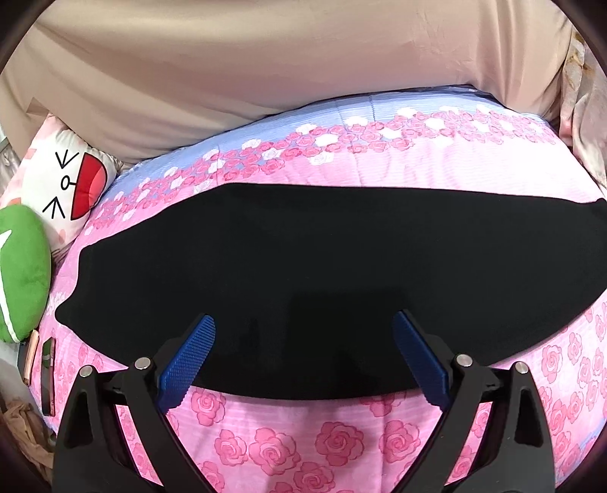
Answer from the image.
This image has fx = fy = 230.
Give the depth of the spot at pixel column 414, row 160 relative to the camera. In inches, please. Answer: 10.8in
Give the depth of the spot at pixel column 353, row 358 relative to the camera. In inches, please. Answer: 5.9in
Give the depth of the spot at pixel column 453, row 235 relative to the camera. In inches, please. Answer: 7.1in
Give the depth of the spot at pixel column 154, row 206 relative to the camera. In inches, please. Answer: 14.4in
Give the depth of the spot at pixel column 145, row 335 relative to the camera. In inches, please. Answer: 7.5in
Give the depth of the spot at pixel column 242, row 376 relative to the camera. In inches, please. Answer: 6.3in
